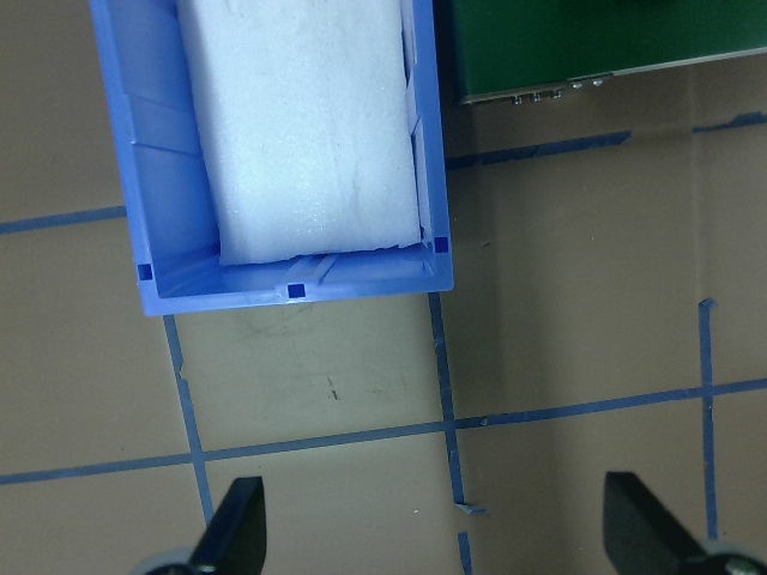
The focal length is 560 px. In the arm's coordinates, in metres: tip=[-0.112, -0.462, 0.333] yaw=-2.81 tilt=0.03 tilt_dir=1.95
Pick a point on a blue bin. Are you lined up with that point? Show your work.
Blue bin: at (169, 203)
Where the gripper would land: (402, 298)
Offset right in the image ≈ -0.164 m
Offset up in the image ≈ 0.087 m
Image right, in the arm's axes = (cos(yaw), sin(yaw)) = (cos(-2.81), sin(-2.81)) = (-0.946, -0.326)
Image up, in the arm's axes = (-sin(yaw), cos(yaw)) = (0.326, -0.946)
Move = offset right × image right + offset up × image up = -0.164 × (-0.946, -0.326) + 0.087 × (0.326, -0.946) = (0.184, -0.029) m
Goal = tip + move = (-0.112, -0.462) + (0.184, -0.029) = (0.072, -0.491) m
Length of the move = √(0.184² + (-0.029)²) = 0.186 m
Lined up (within 0.02 m)? 0.186 ≥ 0.02, so no
